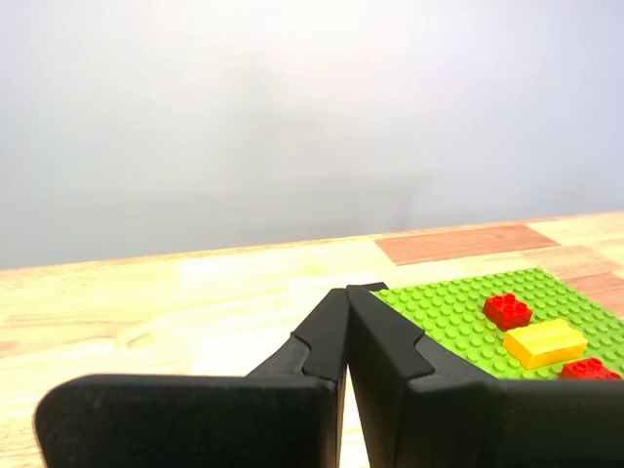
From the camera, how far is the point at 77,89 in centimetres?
79.4

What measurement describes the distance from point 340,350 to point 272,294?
35.8cm

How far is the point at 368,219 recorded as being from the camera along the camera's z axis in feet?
3.83

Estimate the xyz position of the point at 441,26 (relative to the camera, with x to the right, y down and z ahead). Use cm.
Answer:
(34.2, -53.4, 98.5)

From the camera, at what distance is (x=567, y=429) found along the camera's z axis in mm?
35

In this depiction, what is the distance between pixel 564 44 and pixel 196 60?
1.04 m

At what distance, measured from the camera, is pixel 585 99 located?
121.3 cm

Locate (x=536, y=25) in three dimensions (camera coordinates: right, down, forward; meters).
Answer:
(0.637, -0.580, 1.062)

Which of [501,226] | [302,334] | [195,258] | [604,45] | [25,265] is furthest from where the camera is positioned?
[604,45]

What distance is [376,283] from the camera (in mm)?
449

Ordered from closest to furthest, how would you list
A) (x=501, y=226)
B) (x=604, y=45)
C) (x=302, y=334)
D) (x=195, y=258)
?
(x=302, y=334)
(x=195, y=258)
(x=501, y=226)
(x=604, y=45)

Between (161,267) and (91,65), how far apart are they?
1.877ft

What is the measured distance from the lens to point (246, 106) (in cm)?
91.7

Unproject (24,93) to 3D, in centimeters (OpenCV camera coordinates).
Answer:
(-57.7, -28.4, 77.0)

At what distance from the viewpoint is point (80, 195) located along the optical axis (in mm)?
880

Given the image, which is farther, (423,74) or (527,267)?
(423,74)

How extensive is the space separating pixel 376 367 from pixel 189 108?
910mm

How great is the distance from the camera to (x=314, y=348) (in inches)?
2.65

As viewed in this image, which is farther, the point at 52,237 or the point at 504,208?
the point at 504,208

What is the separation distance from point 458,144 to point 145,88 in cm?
86.8

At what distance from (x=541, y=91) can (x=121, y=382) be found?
55.31 inches

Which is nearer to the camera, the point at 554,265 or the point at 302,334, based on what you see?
the point at 302,334

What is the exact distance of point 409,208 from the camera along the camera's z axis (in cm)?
119.8
